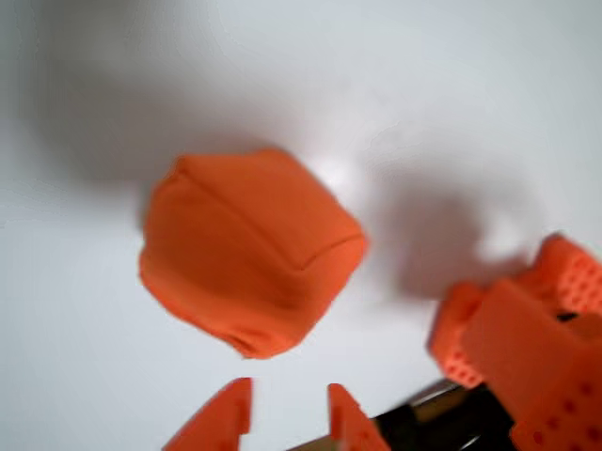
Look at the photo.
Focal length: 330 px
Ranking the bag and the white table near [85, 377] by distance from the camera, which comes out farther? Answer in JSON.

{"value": "white table"}

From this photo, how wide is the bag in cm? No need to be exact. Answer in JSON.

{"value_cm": 7}

